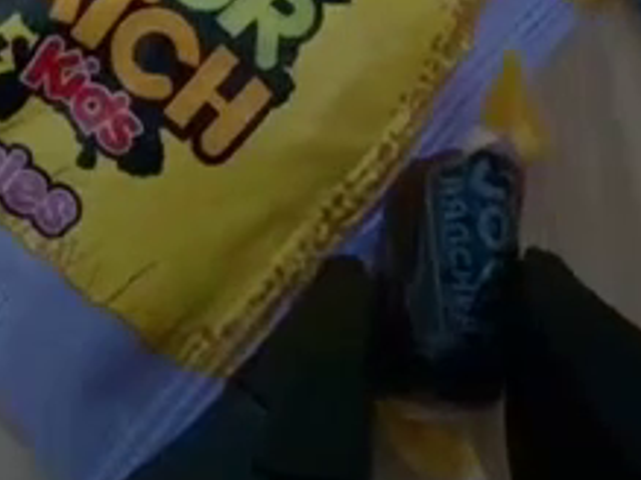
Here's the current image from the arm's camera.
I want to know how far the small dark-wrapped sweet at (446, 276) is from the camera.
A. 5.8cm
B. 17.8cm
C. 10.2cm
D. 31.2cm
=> C
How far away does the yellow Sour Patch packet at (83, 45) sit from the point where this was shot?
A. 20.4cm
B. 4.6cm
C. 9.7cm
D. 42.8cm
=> C
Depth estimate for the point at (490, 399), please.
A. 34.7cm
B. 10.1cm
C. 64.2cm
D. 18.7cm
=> B
